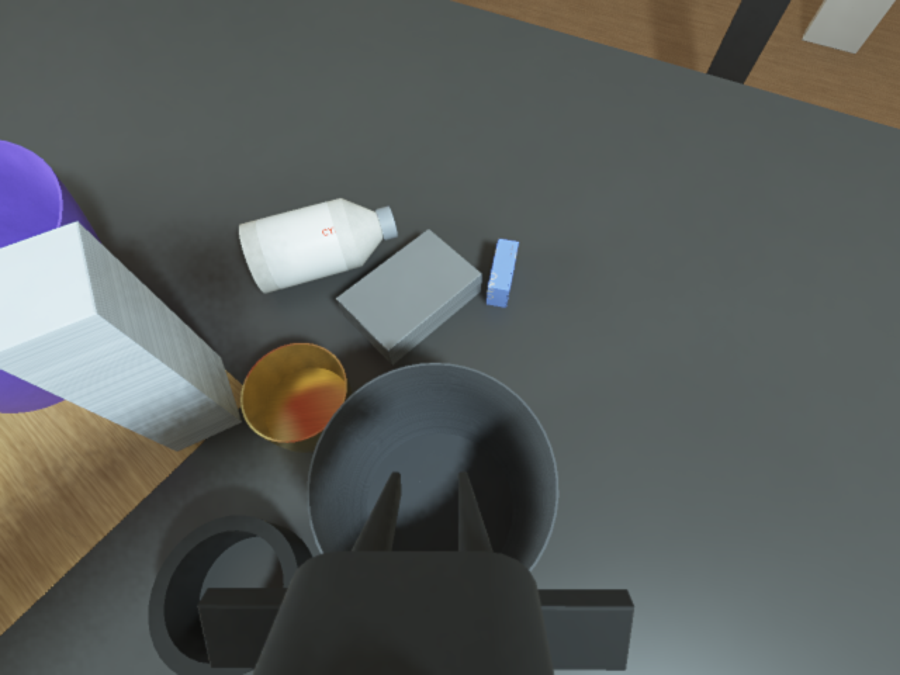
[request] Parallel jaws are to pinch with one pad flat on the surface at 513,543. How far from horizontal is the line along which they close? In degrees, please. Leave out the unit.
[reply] 16
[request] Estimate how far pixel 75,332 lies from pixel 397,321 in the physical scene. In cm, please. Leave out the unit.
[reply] 22.5
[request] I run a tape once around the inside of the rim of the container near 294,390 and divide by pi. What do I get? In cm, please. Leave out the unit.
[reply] 7.9
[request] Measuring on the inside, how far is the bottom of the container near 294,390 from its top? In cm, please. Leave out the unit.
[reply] 4.1
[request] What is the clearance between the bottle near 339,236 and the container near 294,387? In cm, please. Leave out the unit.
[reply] 7.1
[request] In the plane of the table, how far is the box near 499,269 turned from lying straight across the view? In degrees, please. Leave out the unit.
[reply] 78
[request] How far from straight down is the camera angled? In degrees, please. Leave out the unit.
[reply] 27
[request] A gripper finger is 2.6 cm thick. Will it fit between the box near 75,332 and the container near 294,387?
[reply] no
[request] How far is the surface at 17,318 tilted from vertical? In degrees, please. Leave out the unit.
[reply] 90
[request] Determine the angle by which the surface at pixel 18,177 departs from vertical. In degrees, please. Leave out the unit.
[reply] 10
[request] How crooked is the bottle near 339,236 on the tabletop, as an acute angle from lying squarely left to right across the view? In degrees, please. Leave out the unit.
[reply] 18
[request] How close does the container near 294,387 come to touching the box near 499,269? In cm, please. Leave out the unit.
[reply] 14.4
